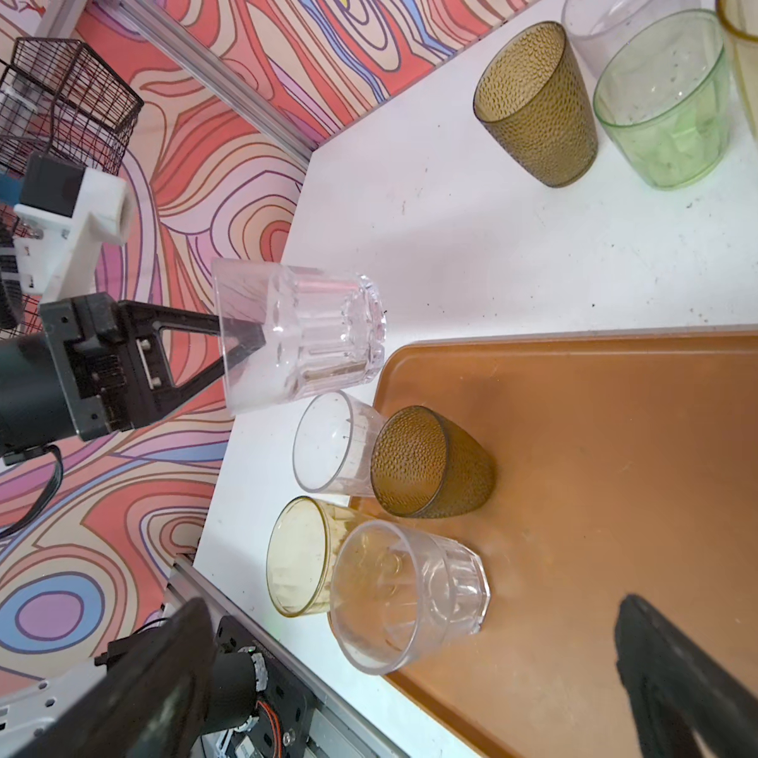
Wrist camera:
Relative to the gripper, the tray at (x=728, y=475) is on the right.
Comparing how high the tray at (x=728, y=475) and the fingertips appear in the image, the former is higher.
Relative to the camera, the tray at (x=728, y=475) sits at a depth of 237 millimeters.
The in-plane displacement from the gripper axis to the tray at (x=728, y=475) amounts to 183 millimeters to the right and 65 millimeters down.
